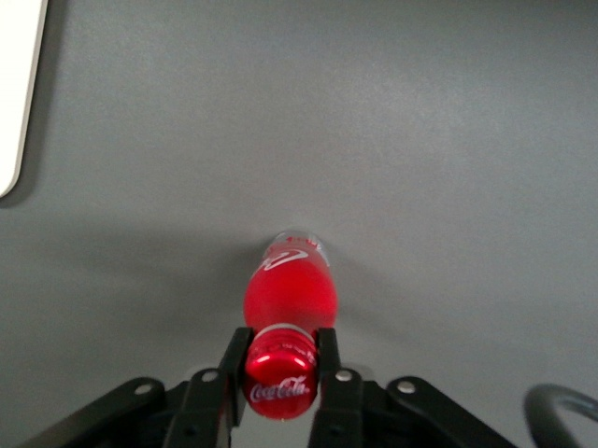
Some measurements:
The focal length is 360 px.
[request] What's the camera depth reading for the surface at (249, 392)?
[reply] The surface at (249, 392) sits about 12.2 centimeters away.
[request] how far is the surface at (249, 392) from the surface at (55, 434) in real life
[reply] Close to 5.5 centimeters.
[request] I'd like to know how much farther the surface at (506, 305) is than the surface at (55, 434) from where the camera is.
[reply] 22.3 centimeters more distance.
[request] What depth would a depth sensor at the camera report for the surface at (33, 121)?
[reply] Around 28.0 centimeters.
[request] If I'm looking through this camera, how far away is the surface at (301, 259)?
[reply] The camera is 19.0 centimeters from the surface at (301, 259).
[request] Could you estimate how far the surface at (109, 239) is from the camera?
[reply] 29.3 centimeters, roughly.
